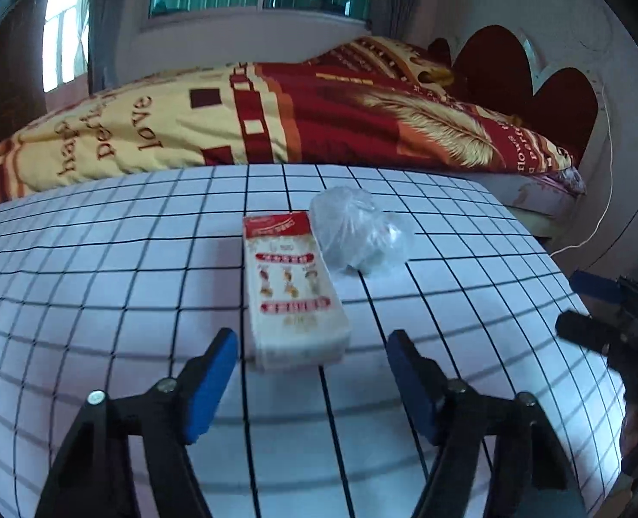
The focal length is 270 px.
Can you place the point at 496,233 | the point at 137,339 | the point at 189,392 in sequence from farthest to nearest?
the point at 496,233, the point at 137,339, the point at 189,392

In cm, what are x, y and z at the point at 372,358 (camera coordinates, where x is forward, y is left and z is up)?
(15.5, -3.4, -6.2)

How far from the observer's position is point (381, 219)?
0.610 feet

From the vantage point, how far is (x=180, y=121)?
0.30 m

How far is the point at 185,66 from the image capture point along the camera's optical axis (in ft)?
3.97

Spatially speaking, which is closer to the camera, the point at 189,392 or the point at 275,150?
the point at 189,392

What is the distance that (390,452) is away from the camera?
112 mm

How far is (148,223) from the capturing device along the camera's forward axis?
223 millimetres

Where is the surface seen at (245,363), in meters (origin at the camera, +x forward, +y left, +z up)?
(0.143, 0.043, -0.062)

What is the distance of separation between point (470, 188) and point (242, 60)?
5.424 feet

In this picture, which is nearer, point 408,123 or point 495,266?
point 495,266

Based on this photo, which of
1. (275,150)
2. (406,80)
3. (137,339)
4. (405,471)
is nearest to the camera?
(405,471)

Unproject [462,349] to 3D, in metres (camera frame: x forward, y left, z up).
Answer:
(0.163, -0.105, -0.065)

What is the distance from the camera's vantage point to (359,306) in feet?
0.60

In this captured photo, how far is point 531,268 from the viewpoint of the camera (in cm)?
24.4

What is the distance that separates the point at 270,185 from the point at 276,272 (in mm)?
172

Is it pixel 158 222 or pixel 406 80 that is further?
pixel 406 80

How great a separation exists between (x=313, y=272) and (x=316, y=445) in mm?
101

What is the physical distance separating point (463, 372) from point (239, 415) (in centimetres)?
14.6

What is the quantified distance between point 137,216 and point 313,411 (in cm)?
25.0

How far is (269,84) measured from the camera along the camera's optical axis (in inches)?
13.99

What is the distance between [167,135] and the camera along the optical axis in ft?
1.00

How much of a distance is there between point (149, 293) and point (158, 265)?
30 millimetres
